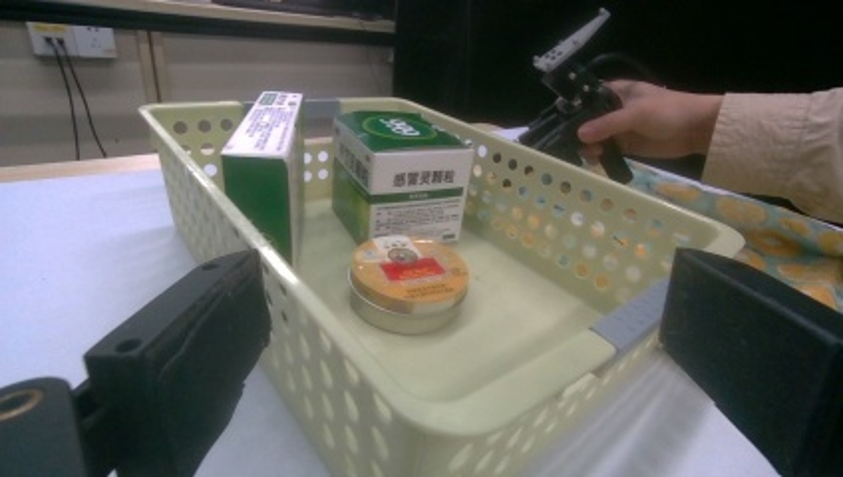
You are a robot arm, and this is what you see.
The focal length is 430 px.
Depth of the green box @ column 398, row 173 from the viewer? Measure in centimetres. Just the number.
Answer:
28.2
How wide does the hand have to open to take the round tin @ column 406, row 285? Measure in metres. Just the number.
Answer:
0.067
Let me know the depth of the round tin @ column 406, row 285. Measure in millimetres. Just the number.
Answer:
239
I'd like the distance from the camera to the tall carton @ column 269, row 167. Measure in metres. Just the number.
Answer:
0.193
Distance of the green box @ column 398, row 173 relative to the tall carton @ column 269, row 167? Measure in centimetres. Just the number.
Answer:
10.4
